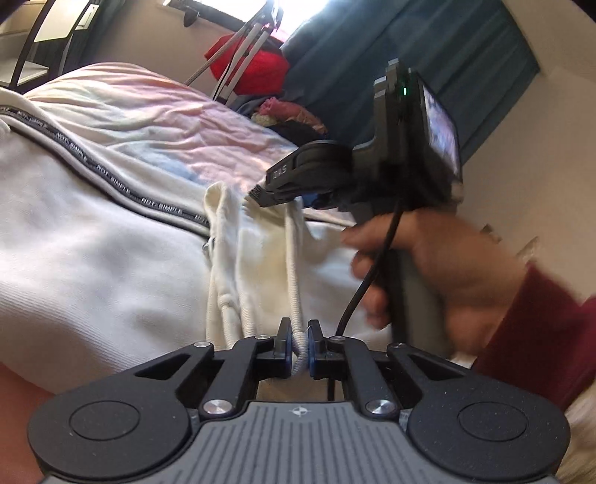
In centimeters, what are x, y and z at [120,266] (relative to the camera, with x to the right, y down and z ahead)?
(-11.4, 0.4, 14.8)

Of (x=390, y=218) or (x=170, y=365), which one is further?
(x=390, y=218)

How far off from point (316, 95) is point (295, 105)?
0.177 m

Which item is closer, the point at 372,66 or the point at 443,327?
the point at 443,327

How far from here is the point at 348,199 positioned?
18.8 cm

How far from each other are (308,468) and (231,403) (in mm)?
28

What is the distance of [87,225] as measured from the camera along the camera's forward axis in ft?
0.476

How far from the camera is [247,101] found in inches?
49.69

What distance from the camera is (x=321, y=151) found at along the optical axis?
162 millimetres

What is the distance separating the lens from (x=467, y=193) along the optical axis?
1.702 m

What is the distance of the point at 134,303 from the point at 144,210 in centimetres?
9.7

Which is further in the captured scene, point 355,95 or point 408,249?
point 355,95

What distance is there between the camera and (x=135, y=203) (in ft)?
0.645

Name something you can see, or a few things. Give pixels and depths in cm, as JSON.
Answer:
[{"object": "dark woven tape", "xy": [111, 179], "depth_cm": 18.7}, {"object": "cream garment", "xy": [111, 268], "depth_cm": 14.1}]

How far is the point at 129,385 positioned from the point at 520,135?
89.19 inches

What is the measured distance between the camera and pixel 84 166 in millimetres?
166

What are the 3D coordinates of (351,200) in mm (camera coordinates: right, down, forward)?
(35, -41, 188)

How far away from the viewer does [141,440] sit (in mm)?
43
